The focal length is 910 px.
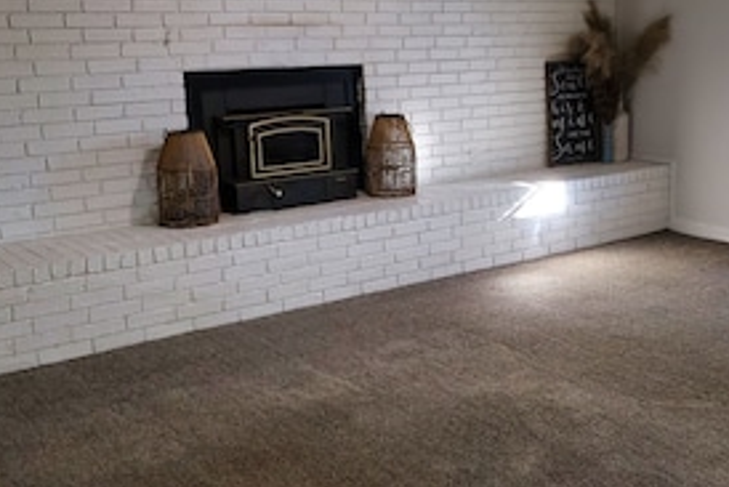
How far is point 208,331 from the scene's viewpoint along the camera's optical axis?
5009 millimetres

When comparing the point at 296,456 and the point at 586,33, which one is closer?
the point at 296,456

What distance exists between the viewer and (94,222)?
5182mm

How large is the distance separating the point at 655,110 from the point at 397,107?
2077 mm

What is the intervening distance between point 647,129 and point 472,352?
125 inches

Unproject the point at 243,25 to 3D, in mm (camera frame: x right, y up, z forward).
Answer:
(-667, 1255, 5391)

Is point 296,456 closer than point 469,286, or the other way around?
point 296,456

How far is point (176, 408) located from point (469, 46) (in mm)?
3328

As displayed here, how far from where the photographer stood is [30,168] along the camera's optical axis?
16.3 feet

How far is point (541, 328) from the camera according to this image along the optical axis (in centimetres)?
469

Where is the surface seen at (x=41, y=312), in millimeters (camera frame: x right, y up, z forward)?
(-1476, -318, 4599)

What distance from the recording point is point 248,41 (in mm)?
5428

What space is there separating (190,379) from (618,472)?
2.07 metres

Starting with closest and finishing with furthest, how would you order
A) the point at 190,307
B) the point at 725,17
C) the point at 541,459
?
the point at 541,459 < the point at 190,307 < the point at 725,17

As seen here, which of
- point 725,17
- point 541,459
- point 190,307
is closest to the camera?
point 541,459

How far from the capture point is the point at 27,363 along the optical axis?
4604mm

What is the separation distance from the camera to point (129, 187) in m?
5.24

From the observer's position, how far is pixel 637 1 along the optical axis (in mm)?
6587

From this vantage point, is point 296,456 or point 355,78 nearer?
point 296,456

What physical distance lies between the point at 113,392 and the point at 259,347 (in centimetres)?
74

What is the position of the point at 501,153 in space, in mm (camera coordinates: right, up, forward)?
(997, 654, 6492)

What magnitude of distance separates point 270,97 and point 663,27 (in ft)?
9.48

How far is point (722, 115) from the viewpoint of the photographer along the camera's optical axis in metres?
6.11
